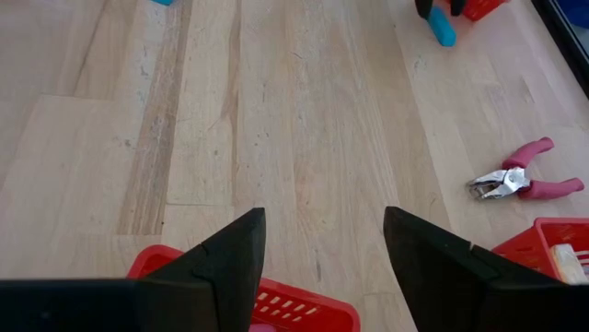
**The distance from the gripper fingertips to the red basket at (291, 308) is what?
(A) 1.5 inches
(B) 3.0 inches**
(B) 3.0 inches

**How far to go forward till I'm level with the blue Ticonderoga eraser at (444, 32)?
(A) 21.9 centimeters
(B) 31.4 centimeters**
(B) 31.4 centimeters

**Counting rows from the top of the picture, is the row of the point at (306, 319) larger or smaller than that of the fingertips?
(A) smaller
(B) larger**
(B) larger

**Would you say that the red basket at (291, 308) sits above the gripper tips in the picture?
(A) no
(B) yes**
(A) no

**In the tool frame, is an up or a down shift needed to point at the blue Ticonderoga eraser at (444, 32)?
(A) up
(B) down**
(A) up

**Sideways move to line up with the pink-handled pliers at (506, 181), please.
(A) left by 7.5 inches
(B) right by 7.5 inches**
(B) right by 7.5 inches

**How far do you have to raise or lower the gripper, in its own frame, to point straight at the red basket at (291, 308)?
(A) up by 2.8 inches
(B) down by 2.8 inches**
(B) down by 2.8 inches

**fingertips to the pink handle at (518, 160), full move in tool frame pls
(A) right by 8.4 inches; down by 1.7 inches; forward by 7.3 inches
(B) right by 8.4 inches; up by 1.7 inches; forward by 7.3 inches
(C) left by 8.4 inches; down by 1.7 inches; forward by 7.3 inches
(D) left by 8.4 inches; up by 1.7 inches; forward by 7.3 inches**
(A) right by 8.4 inches; down by 1.7 inches; forward by 7.3 inches

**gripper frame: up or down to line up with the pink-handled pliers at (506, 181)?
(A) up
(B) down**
(B) down

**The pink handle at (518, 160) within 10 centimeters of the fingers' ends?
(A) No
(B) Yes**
(A) No

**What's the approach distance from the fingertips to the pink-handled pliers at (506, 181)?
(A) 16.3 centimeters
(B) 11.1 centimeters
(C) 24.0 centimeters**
(A) 16.3 centimeters

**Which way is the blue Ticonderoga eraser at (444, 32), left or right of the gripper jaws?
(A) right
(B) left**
(A) right

